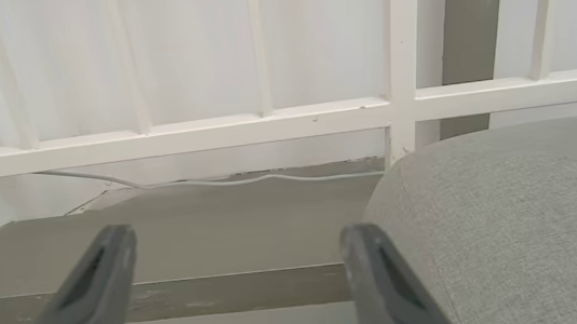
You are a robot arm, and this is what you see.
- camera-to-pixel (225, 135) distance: 813 millimetres
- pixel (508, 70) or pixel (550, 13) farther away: pixel (508, 70)
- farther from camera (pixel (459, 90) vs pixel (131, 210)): pixel (131, 210)
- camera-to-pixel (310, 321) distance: 759 millimetres
